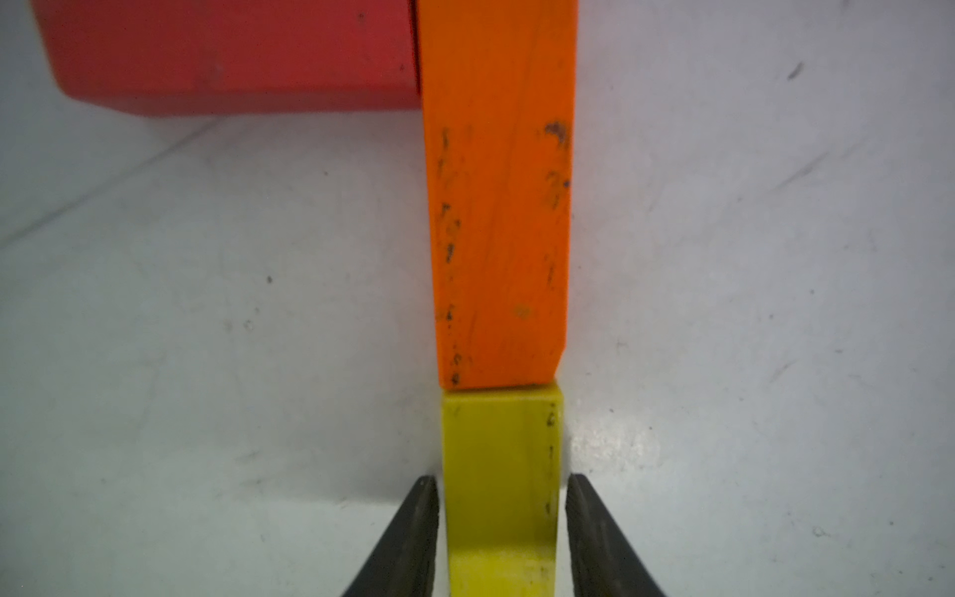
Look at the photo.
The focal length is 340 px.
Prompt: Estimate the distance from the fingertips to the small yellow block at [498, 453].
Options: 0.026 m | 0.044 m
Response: 0.026 m

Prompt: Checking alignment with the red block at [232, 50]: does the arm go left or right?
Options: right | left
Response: left

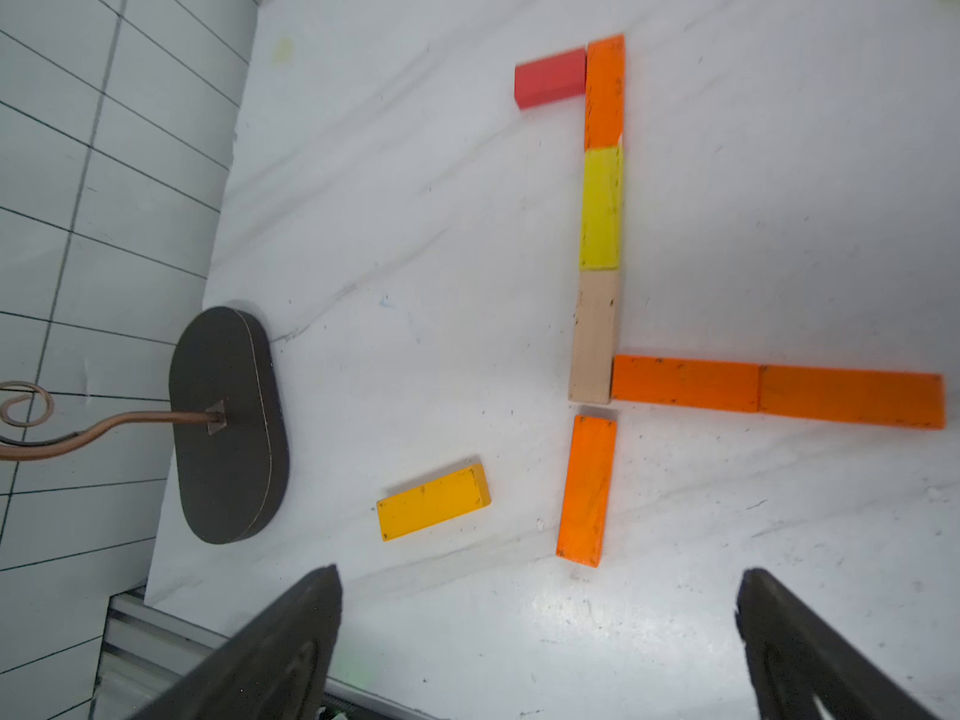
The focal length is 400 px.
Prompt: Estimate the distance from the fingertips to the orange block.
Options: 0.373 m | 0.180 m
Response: 0.180 m

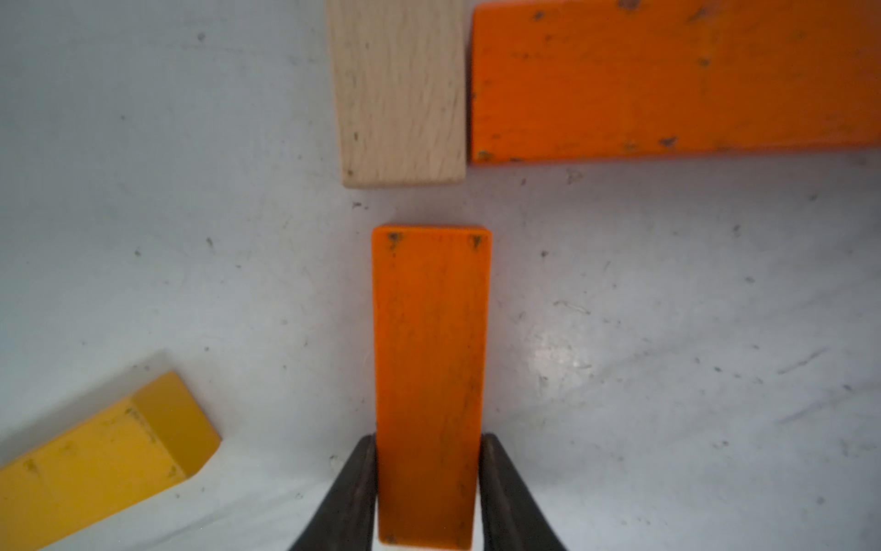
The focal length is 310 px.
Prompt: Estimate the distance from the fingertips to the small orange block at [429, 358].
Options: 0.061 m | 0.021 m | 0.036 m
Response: 0.036 m

